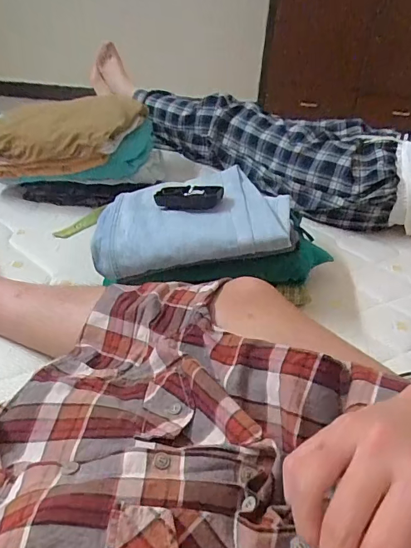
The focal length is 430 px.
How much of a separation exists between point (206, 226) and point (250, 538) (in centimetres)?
44.2

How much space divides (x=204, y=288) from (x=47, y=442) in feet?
0.796

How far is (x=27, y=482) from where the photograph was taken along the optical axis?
1.046 feet

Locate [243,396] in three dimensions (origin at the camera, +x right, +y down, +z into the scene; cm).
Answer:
(3.6, 11.5, 40.6)

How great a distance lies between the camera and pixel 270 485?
12.83 inches

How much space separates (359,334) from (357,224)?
343mm

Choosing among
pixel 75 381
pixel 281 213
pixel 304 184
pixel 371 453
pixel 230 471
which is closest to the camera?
pixel 371 453

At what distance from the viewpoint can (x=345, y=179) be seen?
91.0 cm

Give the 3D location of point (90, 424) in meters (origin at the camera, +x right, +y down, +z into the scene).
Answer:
(-0.105, 0.137, 0.391)

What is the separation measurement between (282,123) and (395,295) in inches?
20.33

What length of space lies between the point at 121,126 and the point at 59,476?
83.0 centimetres

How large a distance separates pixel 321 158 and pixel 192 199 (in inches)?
15.33

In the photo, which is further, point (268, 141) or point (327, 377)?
point (268, 141)

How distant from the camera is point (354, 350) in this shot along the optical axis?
47.8cm

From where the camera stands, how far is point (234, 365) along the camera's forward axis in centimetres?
41.8

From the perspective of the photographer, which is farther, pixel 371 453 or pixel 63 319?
pixel 63 319

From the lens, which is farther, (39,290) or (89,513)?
(39,290)

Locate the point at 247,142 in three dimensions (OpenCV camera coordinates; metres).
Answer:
(0.105, -0.328, 1.075)

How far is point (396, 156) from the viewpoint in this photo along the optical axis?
948mm

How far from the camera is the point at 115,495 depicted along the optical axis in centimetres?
29.8

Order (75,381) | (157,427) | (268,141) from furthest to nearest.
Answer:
(268,141)
(75,381)
(157,427)

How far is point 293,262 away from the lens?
2.274ft

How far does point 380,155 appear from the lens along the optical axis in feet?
3.111
